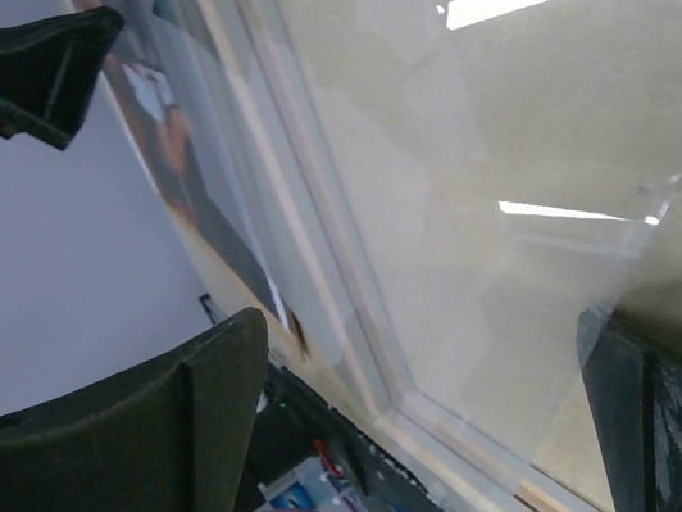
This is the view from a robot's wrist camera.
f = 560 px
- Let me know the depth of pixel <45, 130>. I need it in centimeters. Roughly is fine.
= 33
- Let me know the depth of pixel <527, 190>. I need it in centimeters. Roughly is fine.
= 14
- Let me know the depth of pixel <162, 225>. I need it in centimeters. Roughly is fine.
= 73
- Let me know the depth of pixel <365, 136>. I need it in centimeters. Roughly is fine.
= 20
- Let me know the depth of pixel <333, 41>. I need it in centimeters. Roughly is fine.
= 19
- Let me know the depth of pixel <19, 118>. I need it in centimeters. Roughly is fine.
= 31
